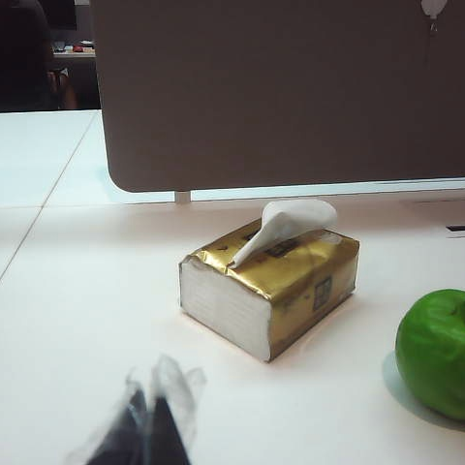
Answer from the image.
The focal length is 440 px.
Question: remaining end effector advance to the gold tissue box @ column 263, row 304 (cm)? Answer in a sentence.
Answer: Along the tool axis, the gold tissue box sits beyond the tool tip by 19.3 cm.

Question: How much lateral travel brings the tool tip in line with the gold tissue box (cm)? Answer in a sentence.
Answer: The left-right offset of the gold tissue box with respect to the end effector is 6.1 cm to the right.

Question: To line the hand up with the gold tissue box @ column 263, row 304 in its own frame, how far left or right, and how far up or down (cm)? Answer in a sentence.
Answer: The alignment correction needed for the gold tissue box @ column 263, row 304 in the end effector's frame is 6.1 cm to the right and 12.2 cm down.

